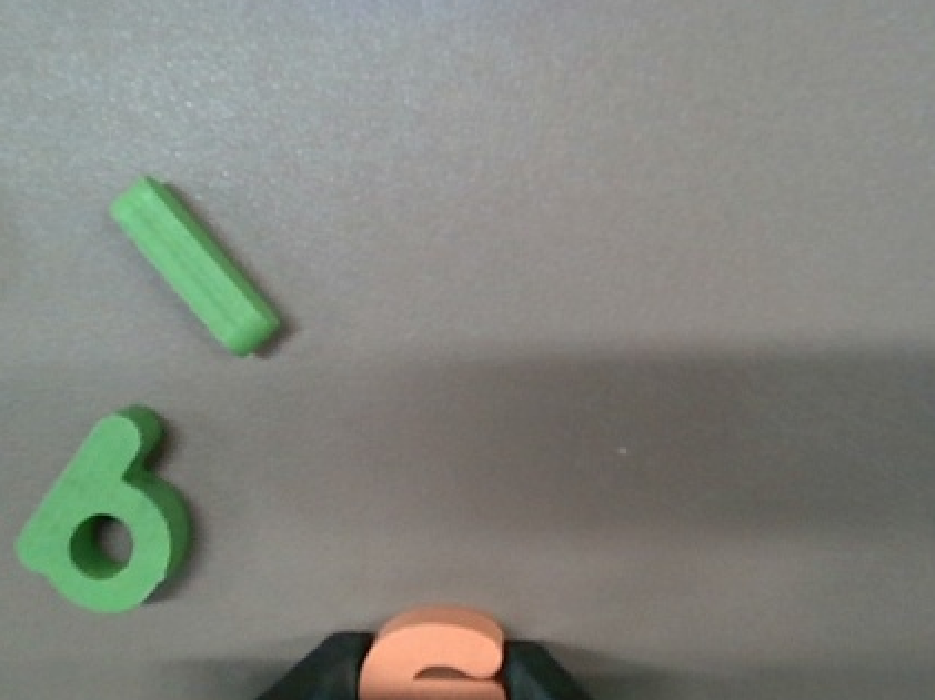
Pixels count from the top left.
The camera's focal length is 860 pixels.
In real life, the thin green bar is about 1.3 in long.
